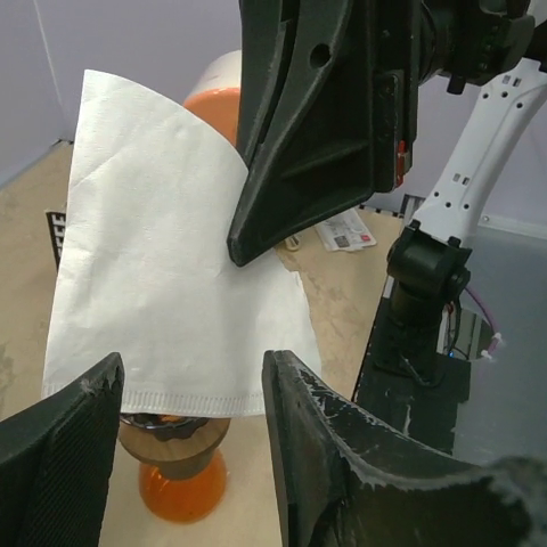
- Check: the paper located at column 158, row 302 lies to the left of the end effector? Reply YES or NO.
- YES
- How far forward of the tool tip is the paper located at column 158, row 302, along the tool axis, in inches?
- about 1.0 in
